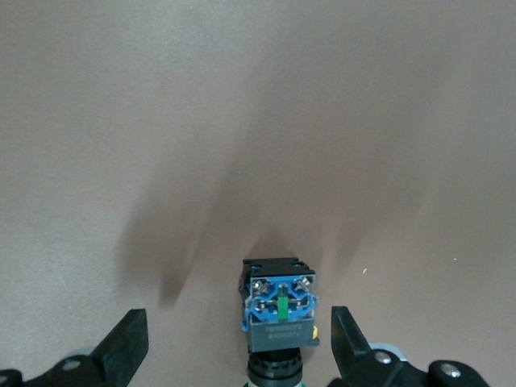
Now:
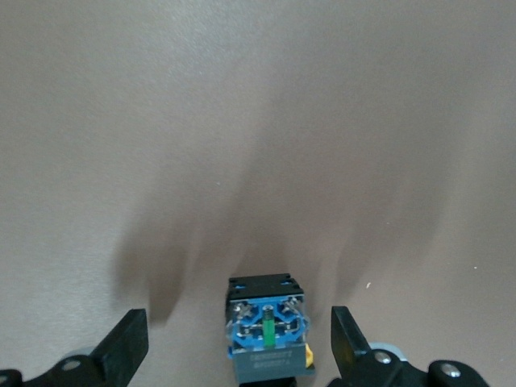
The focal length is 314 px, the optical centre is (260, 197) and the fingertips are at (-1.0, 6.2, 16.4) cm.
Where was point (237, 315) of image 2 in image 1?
[256, 291]
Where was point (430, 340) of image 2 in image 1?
[414, 322]
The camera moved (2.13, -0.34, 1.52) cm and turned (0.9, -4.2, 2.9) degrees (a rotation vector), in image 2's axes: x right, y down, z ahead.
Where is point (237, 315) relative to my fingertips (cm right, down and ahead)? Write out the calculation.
In image 1: (256, 291)
Lens distortion: small
Without the rotation = (256, 291) rotated by (-0.9, 4.2, -2.9) degrees = (284, 296)
Disparity in x = 284 − 237 = 47 px
Pixels from centre = 284 − 260 = 24 px
Depth = (focal length × move right − pixels from centre × move ahead) ÷ disparity = (314 × 2.13 − 24 × 1.52) ÷ 47 = (668.82 − 36.48) ÷ 47 = 632.34 ÷ 47 = 13.5 cm
Right of the camera = (x − centre x) × depth ÷ focal length = (237 − 260) × 13.5 ÷ 314 = -1.0 cm
Down from the camera = (y − centre y) × depth ÷ focal length = (315 − 197) × 13.5 ÷ 314 = 5.1 cm
Offset = (right, down, depth) − fingertips = (-1.0, 5.1, 13.5) − (-1.0, 6.2, 16.4) = (0.0, -1.1, -2.9) cm
Between the fingers? maybe
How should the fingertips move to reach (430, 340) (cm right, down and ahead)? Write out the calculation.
In image 1: (414, 322)
Lens distortion: small
Without the rotation = (414, 322) rotated by (-0.9, 4.2, -2.9) degrees = (451, 324)
Disparity in x = 451 − 430 = 21 px
Pixels from centre = 451 − 260 = 191 px
Depth = (focal length × move right − pixels from centre × move ahead) ÷ disparity = (314 × 2.13 − 191 × 1.52) ÷ 21 = (668.82 − 290.32) ÷ 21 = 378.5 ÷ 21 = 18.0 cm
Right of the camera ≈ 9.9 cm
Down from the camera ≈ 8.4 cm
Offset = (right, down, depth) − fingertips = (9.9, 8.4, 18.0) − (-1.0, 6.2, 16.4) = (10.9, 2.2, 1.6) cm
Between the fingers? no
